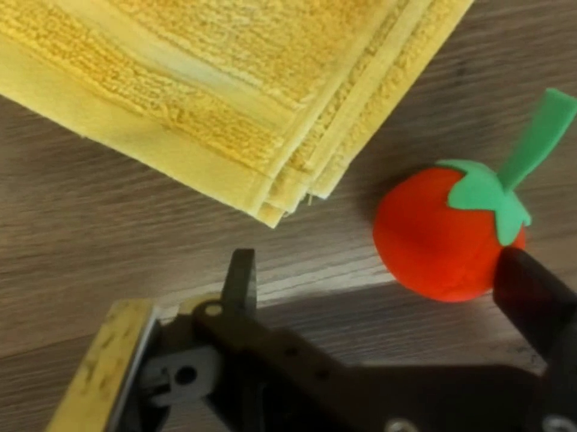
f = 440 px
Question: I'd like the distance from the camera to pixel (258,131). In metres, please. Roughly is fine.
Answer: From where the picture was taken, pixel (258,131) is about 0.15 metres away.

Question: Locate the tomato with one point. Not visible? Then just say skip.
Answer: (433,240)

